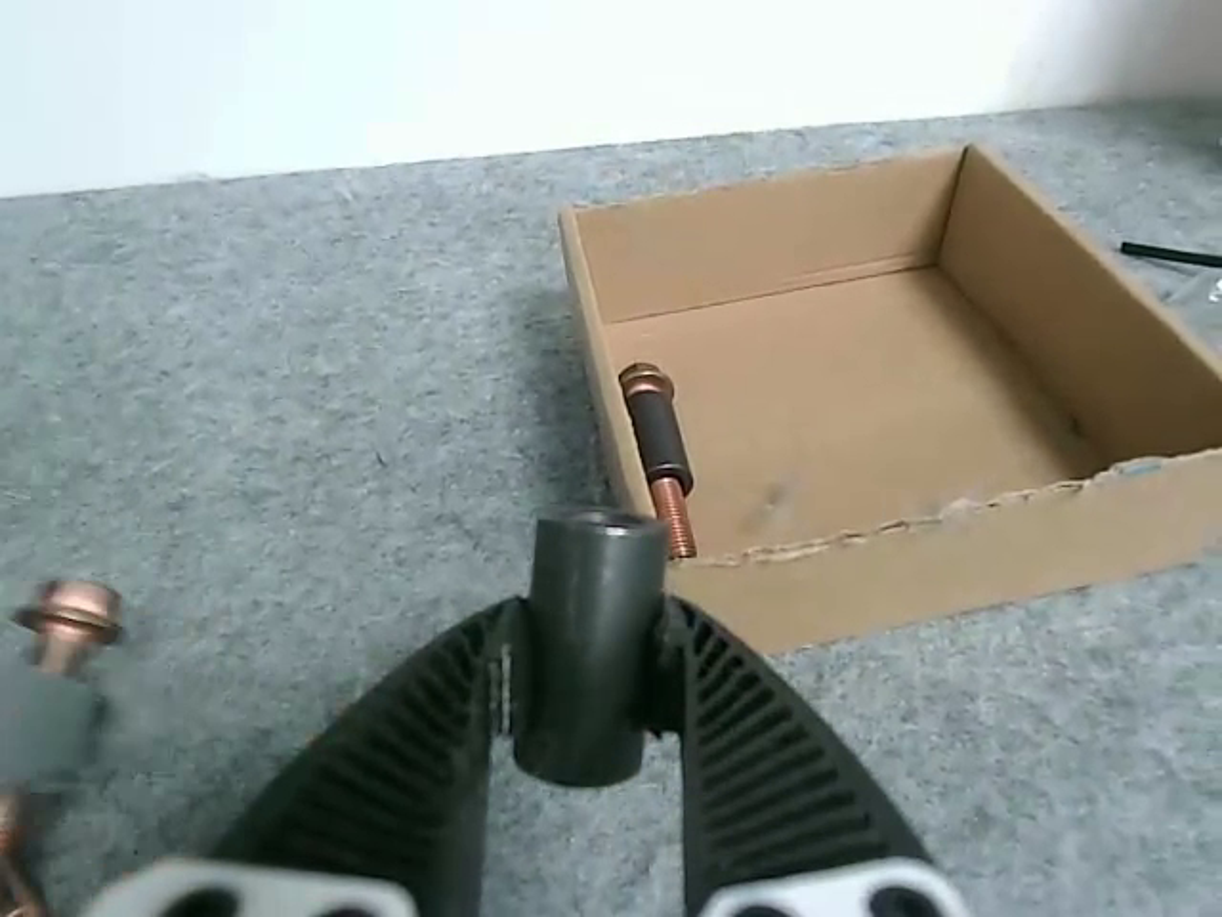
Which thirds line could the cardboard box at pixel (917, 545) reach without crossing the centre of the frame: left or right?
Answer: right
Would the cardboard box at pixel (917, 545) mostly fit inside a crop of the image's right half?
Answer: yes
